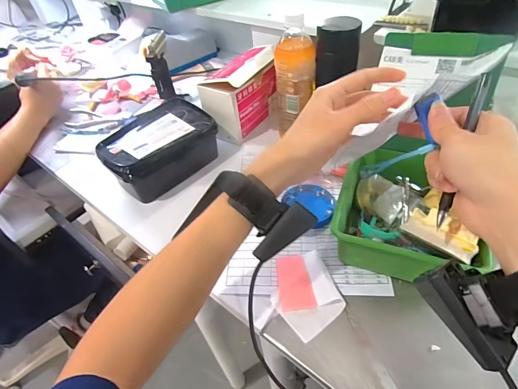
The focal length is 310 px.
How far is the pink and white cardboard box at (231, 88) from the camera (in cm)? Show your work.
Edge pixels: (203, 109), (273, 46)
True size ~ 17.9 cm
Size in pixels = sqrt((273 - 203)**2 + (109 - 46)**2) = 94 px
Distance from the camera = focal length * true size / size in pixels = 310 * 17.9 / 94 = 59.0 cm
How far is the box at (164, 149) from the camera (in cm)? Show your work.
Edge pixels: (117, 180), (211, 116)
True size ~ 19.8 cm
Size in pixels = sqrt((211 - 117)**2 + (180 - 116)**2) = 114 px
Distance from the camera = focal length * true size / size in pixels = 310 * 19.8 / 114 = 53.8 cm
